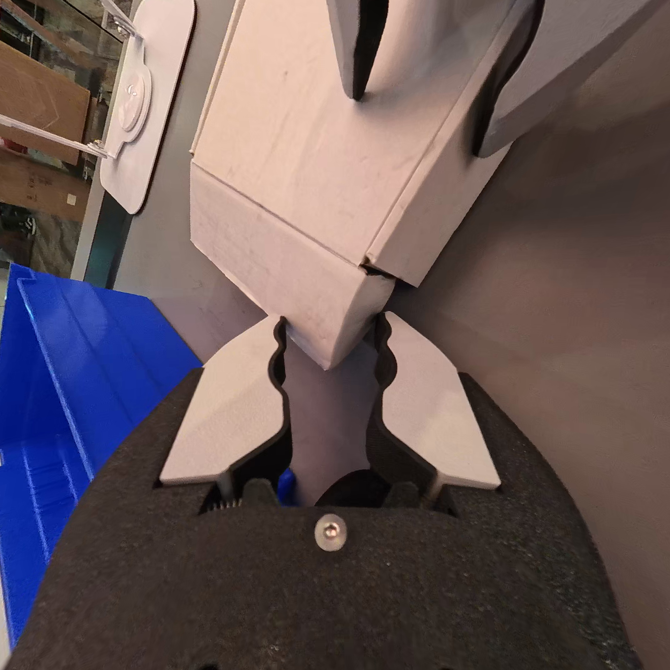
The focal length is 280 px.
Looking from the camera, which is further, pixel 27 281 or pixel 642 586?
pixel 27 281

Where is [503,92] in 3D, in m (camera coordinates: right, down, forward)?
(0.047, -0.067, 0.078)

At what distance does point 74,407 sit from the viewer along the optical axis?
144mm

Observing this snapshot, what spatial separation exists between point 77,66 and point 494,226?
386.5 cm

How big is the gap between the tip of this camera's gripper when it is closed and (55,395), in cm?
35.2

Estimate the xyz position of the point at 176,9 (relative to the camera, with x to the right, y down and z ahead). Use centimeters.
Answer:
(-16.4, -33.6, 29.0)

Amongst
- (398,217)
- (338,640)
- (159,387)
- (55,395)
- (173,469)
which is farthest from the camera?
(55,395)

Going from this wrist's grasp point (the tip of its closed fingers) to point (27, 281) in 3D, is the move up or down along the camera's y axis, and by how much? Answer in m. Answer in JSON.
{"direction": "up", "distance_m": 0.034}

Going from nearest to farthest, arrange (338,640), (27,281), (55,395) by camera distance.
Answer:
(338,640), (27,281), (55,395)

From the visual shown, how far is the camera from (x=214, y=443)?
6.8cm

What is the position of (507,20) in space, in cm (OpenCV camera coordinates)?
(4.9, -9.0, 8.0)

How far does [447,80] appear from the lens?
89mm

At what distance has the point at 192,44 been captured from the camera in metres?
0.277

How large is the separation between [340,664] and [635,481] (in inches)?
4.92

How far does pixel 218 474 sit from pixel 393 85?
13.2cm

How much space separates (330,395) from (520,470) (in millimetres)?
121

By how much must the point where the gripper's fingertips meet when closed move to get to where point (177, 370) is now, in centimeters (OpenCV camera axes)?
(-12.4, 3.7, 7.9)

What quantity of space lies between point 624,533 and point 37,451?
0.474 metres

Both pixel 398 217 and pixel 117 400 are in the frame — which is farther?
pixel 117 400

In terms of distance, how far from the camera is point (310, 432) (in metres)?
0.184

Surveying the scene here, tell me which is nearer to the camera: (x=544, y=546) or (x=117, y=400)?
(x=544, y=546)

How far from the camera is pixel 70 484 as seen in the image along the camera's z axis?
29.1 centimetres

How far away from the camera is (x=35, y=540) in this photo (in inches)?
9.67

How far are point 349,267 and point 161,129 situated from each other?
1.099 ft

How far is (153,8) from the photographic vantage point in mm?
320

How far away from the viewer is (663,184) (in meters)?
0.099

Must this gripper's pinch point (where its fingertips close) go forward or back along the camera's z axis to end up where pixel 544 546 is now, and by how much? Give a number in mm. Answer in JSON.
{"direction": "back", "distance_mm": 92}
